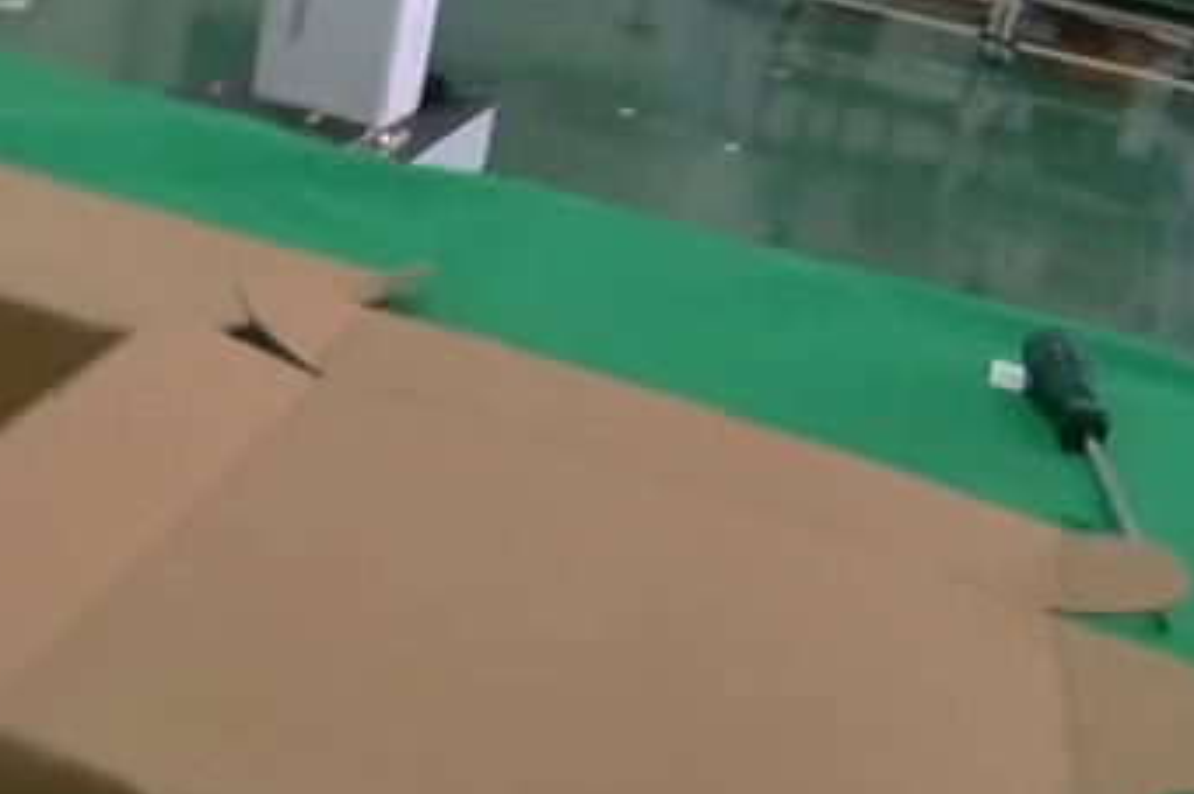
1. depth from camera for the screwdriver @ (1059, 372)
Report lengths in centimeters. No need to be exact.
65
